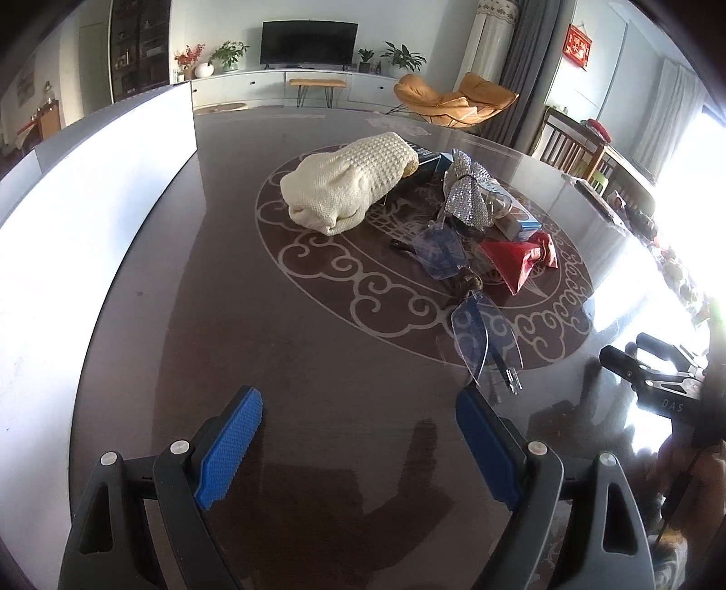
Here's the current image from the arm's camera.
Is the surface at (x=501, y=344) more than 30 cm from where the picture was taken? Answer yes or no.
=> No.
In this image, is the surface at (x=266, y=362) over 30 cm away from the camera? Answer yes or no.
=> No.
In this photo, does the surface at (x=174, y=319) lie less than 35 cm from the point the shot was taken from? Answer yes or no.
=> Yes.
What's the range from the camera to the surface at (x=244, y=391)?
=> 10.7 cm.
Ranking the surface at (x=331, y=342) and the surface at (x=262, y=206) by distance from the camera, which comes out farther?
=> The surface at (x=262, y=206).
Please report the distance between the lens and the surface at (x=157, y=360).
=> 12.9 cm.
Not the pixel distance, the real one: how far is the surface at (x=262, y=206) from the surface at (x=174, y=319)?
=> 12.6 cm.
